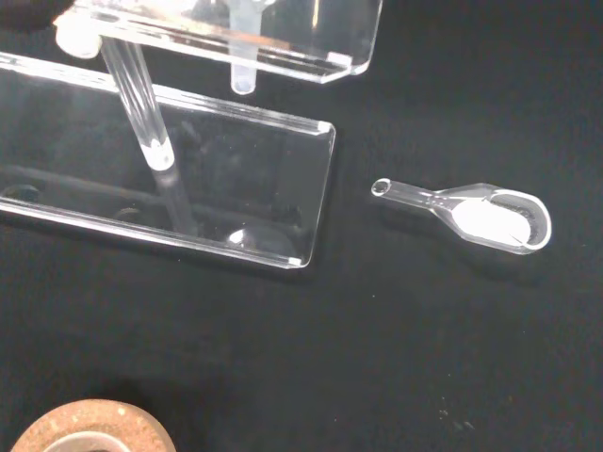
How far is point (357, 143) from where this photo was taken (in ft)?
1.18

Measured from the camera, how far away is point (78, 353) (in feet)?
1.01

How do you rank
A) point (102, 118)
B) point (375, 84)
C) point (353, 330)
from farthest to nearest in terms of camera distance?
point (375, 84), point (102, 118), point (353, 330)

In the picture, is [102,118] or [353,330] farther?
[102,118]

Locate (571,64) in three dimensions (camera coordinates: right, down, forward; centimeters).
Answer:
(18.1, -11.0, 39.3)

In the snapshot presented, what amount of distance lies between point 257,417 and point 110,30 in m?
0.21

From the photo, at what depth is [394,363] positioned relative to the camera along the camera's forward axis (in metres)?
0.32

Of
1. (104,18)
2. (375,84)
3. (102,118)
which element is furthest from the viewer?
(375,84)

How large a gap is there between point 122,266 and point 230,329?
7.0 cm

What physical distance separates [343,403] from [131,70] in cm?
19.8

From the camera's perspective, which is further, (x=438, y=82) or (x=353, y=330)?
(x=438, y=82)

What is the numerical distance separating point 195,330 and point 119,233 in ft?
0.23

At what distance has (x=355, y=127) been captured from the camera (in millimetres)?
364

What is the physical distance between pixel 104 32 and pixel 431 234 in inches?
8.95

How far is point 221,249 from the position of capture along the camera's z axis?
330 mm

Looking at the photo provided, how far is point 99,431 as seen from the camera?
0.27 metres

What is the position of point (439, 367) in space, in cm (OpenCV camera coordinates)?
(7.5, 7.8, 32.0)

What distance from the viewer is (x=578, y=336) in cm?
33.3

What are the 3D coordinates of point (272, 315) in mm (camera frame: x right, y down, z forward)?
(-18, 50, 321)

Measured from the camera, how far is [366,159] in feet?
1.17

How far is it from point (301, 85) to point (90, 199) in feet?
0.48

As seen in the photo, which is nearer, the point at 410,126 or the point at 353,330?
the point at 353,330

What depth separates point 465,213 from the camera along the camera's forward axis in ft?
1.12
